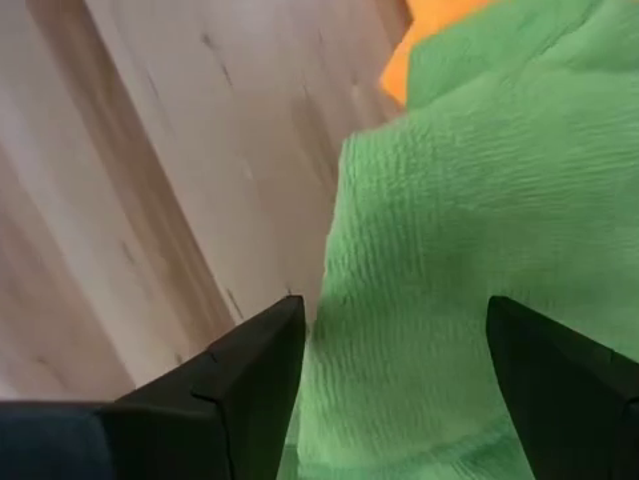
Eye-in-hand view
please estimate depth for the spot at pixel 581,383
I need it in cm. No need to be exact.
7 cm
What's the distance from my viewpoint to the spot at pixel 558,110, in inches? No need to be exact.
4 in
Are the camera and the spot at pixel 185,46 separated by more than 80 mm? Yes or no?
yes
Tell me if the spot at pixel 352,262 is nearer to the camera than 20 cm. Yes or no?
yes
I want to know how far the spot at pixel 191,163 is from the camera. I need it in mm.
160 mm
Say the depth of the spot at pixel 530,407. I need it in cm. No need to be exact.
8 cm
